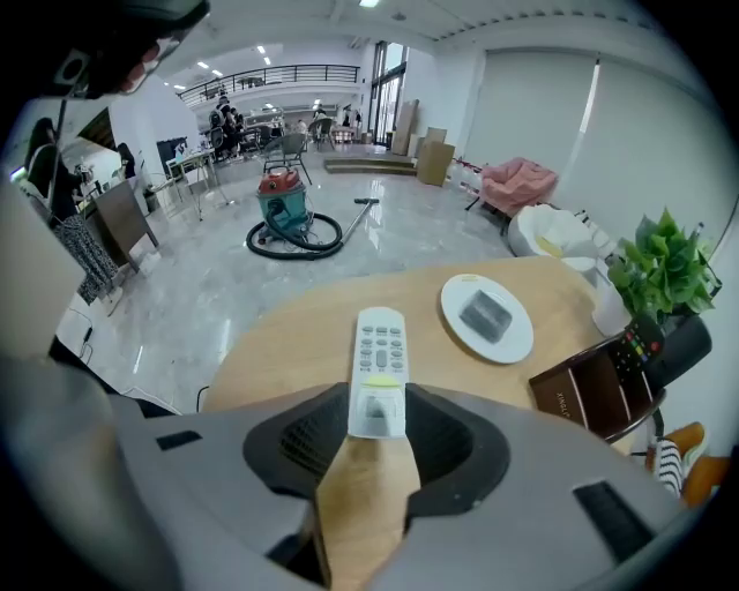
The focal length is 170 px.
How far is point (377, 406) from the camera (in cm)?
13.1
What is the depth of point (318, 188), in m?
1.93
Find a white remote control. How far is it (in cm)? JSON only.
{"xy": [381, 345], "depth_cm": 16.9}
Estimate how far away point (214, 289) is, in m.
0.78
